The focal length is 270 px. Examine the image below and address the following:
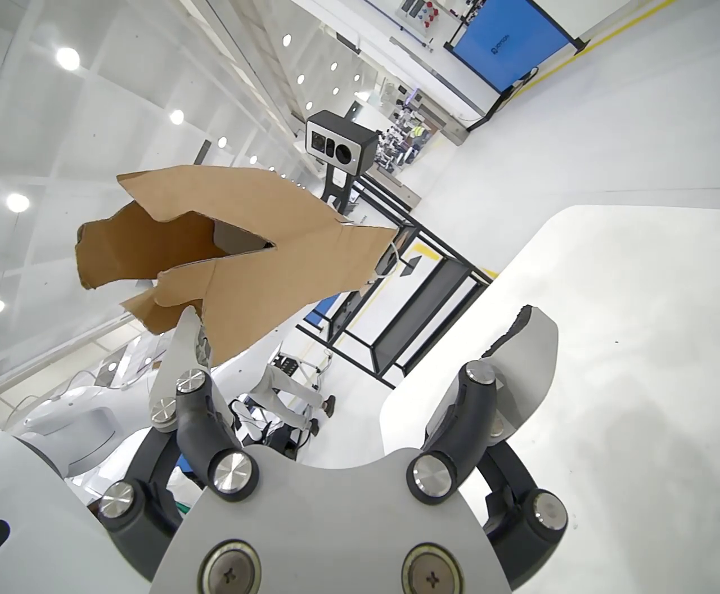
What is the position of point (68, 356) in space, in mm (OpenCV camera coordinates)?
(-4125, 959, 3885)

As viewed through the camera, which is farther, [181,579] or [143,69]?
[143,69]

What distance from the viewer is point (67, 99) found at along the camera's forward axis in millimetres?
2527

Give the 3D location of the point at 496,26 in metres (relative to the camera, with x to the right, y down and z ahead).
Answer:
(1.595, -2.810, 2.610)

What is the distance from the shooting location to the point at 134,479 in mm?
68

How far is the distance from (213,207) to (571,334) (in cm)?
44.1

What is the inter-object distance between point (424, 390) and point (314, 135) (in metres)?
0.525

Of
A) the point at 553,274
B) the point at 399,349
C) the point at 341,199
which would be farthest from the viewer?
the point at 399,349

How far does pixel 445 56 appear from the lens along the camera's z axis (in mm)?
3046

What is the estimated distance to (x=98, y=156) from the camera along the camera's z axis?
3.101 meters

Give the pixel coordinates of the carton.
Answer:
[247,253]

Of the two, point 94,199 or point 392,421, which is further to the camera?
point 94,199

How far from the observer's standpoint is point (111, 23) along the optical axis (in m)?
2.440

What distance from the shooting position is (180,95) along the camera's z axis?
3.548m

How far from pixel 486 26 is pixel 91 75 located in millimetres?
4198

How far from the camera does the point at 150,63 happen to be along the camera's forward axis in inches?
118.07

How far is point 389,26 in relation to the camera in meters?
2.949

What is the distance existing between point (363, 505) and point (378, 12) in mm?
4358
